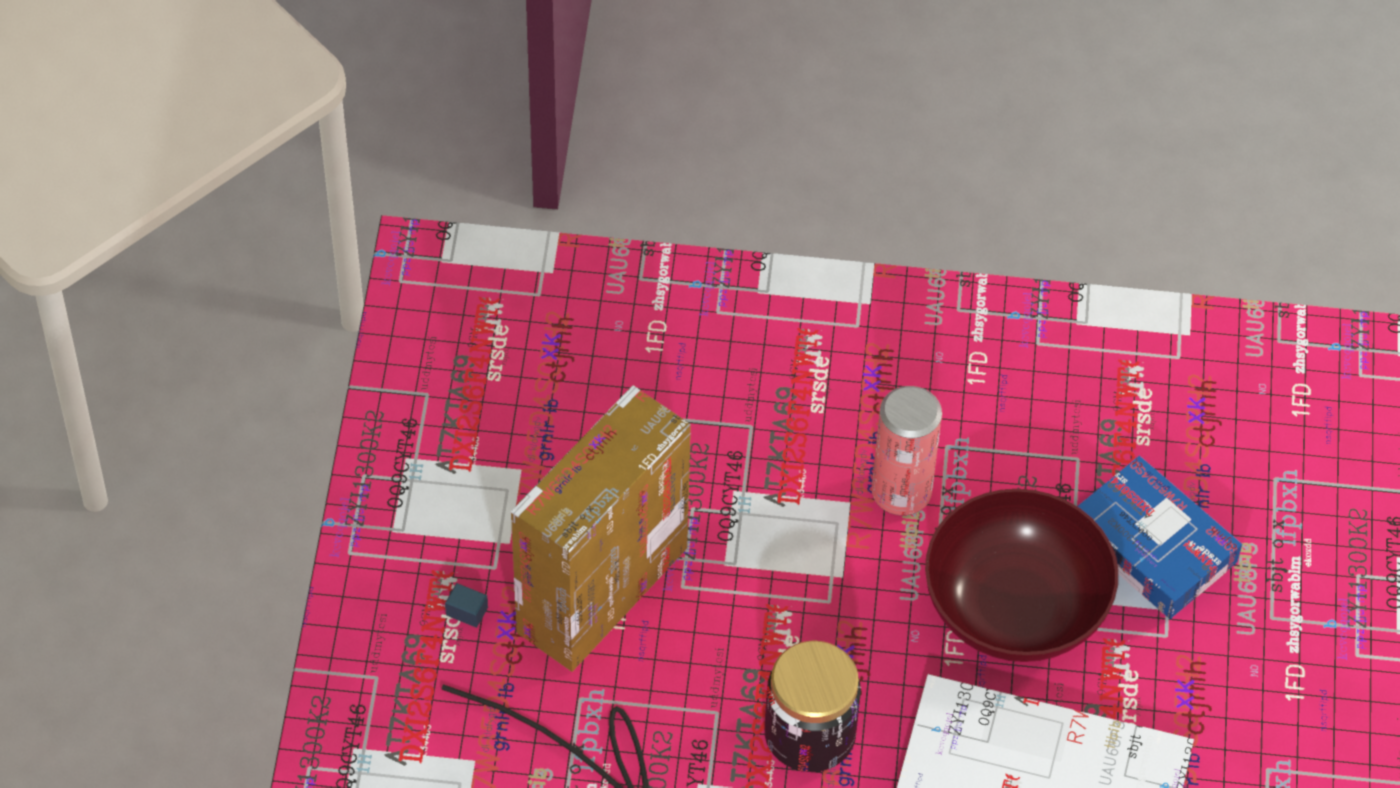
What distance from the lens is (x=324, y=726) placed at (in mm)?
3137

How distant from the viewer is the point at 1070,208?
451.7 centimetres

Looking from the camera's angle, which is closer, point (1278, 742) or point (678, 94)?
point (1278, 742)

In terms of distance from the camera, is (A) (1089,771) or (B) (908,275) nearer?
(A) (1089,771)

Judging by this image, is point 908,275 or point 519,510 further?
point 908,275

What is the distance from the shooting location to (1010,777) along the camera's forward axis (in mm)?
3096

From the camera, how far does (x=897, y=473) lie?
3203 millimetres

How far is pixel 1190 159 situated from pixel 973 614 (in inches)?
58.57

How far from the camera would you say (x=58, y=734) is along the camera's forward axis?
4095 millimetres

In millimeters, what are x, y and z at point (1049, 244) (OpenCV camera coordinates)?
(423, -181, 4487)

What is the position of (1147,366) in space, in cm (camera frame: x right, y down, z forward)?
(40.5, -2.5, 335.4)

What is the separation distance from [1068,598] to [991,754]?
17.9 centimetres

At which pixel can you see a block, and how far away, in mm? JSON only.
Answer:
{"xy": [466, 605], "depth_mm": 3176}

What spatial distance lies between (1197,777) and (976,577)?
262 mm

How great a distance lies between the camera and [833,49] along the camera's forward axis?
4648 mm

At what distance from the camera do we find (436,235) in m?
3.422

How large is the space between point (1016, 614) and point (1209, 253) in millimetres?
1373

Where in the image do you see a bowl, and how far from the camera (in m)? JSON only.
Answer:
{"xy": [1021, 574], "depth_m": 3.226}

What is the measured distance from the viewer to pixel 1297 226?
450.8 cm
